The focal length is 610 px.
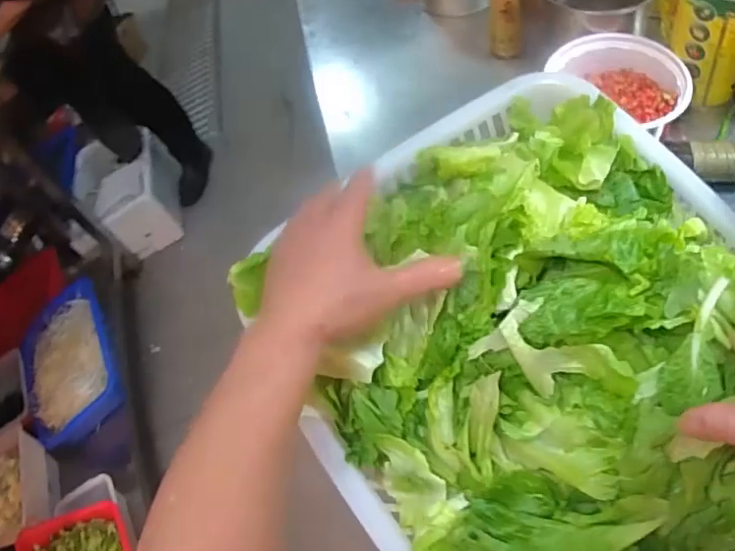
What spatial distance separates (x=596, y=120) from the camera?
0.531 meters

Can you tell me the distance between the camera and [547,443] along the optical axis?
401mm

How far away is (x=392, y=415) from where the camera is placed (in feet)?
1.507

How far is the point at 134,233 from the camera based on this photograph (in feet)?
6.413

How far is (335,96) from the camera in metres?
0.860

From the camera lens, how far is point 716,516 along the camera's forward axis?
13.32 inches

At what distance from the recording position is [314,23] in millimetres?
980

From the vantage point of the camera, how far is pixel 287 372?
1.195 ft

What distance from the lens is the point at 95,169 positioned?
80.41 inches
